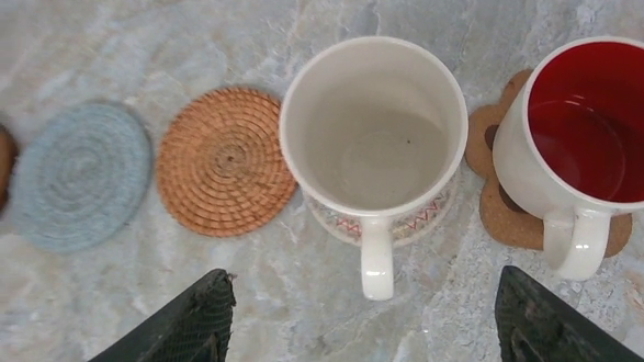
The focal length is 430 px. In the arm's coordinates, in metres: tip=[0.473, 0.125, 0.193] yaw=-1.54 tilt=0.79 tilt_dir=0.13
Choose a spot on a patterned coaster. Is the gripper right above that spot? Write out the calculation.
Patterned coaster: at (425, 222)
Where the gripper would land: (384, 286)
Offset right in the picture ≈ 0.021 m
Offset up in the picture ≈ 0.037 m
Picture right, in the arm's axes = (cos(yaw), sin(yaw)) = (cos(-1.54), sin(-1.54)) = (0.031, -1.000)
Picture up, in the arm's axes = (-sin(yaw), cos(yaw)) = (1.000, 0.031)
Move = offset right × picture right + offset up × picture up = 0.021 × (0.031, -1.000) + 0.037 × (1.000, 0.031) = (0.038, -0.020) m
Goal = tip + move = (0.473, 0.125) + (0.038, -0.020) = (0.511, 0.105) m
Length of the move = √(0.038² + (-0.020)²) = 0.043 m
Lined up (within 0.02 m)? 0.043 ≥ 0.02, so no
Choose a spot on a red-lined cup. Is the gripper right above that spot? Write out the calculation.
Red-lined cup: at (609, 128)
Where the gripper would land: (384, 286)
Offset right in the picture ≈ 0.137 m
Offset up in the picture ≈ 0.090 m
Picture right, in the arm's axes = (cos(yaw), sin(yaw)) = (cos(-1.54), sin(-1.54)) = (0.031, -1.000)
Picture up, in the arm's axes = (-sin(yaw), cos(yaw)) = (1.000, 0.031)
Move = offset right × picture right + offset up × picture up = 0.137 × (0.031, -1.000) + 0.090 × (1.000, 0.031) = (0.094, -0.134) m
Goal = tip + move = (0.473, 0.125) + (0.094, -0.134) = (0.567, -0.009) m
Length of the move = √(0.094² + (-0.134)²) = 0.164 m
Lined up (within 0.02 m)? 0.164 ≥ 0.02, so no
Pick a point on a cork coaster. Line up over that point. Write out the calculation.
Cork coaster: at (499, 205)
Where the gripper would land: (384, 286)
Offset right in the picture ≈ 0.068 m
Offset up in the picture ≈ 0.047 m
Picture right, in the arm's axes = (cos(yaw), sin(yaw)) = (cos(-1.54), sin(-1.54)) = (0.031, -1.000)
Picture up, in the arm's axes = (-sin(yaw), cos(yaw)) = (1.000, 0.031)
Move = offset right × picture right + offset up × picture up = 0.068 × (0.031, -1.000) + 0.047 × (1.000, 0.031) = (0.049, -0.067) m
Goal = tip + move = (0.473, 0.125) + (0.049, -0.067) = (0.522, 0.058) m
Length of the move = √(0.049² + (-0.067)²) = 0.083 m
Already lined up (within 0.02 m)? 0.083 ≥ 0.02, so no
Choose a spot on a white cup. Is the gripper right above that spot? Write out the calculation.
White cup: at (373, 128)
Where the gripper would land: (384, 286)
Offset right in the picture ≈ -0.010 m
Offset up in the picture ≈ 0.099 m
Picture right, in the arm's axes = (cos(yaw), sin(yaw)) = (cos(-1.54), sin(-1.54)) = (0.031, -1.000)
Picture up, in the arm's axes = (-sin(yaw), cos(yaw)) = (1.000, 0.031)
Move = offset right × picture right + offset up × picture up = -0.010 × (0.031, -1.000) + 0.099 × (1.000, 0.031) = (0.099, 0.013) m
Goal = tip + move = (0.473, 0.125) + (0.099, 0.013) = (0.572, 0.138) m
Length of the move = √(0.099² + 0.013²) = 0.100 m
Lined up (within 0.02 m)? 0.100 ≥ 0.02, so no
